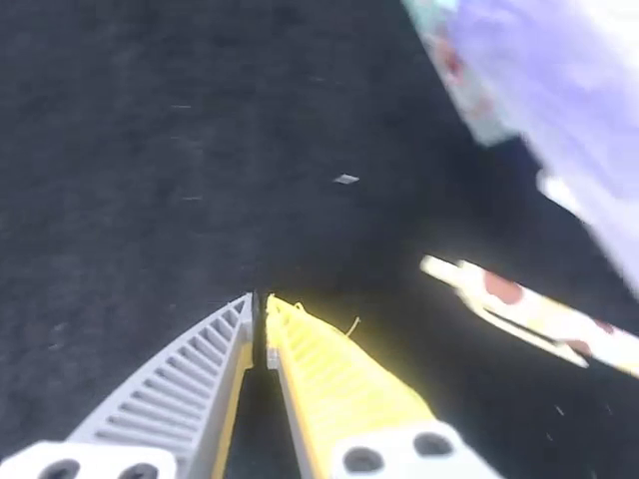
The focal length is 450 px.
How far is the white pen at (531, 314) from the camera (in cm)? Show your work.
True size ≈ 1.6 cm
Edges: (521, 338), (540, 294)
Size in the image = √((540 − 521)² + (338 − 294)²) = 48 px
Depth = focal length × true size / size in the image = 450 × 1.6 / 48 = 15.0 cm
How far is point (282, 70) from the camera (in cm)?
14.9
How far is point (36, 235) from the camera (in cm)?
13.7
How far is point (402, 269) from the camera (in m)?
0.15
